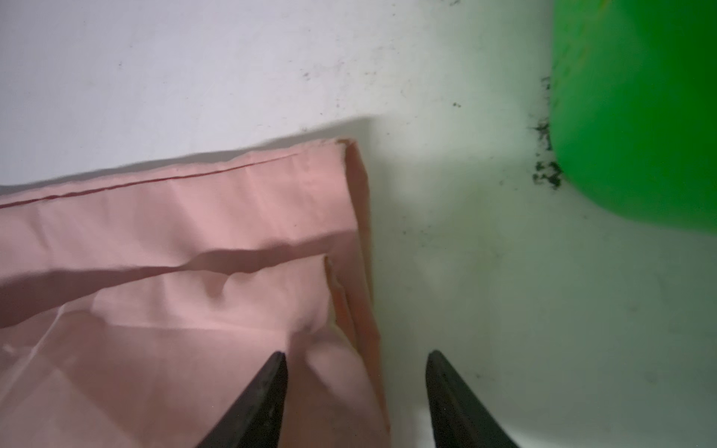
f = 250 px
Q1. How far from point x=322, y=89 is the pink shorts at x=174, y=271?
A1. The distance is about 11.1 centimetres.

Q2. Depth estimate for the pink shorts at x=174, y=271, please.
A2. Close to 11.8 centimetres.

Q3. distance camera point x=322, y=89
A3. Maybe 13.2 centimetres.

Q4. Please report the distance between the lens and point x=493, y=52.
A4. 11.6 centimetres or so.

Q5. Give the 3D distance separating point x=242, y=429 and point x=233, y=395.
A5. roughly 6.4 centimetres

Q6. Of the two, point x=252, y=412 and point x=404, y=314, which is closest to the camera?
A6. Point x=252, y=412, it seems.

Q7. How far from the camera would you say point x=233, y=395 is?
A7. Close to 11.3 centimetres.

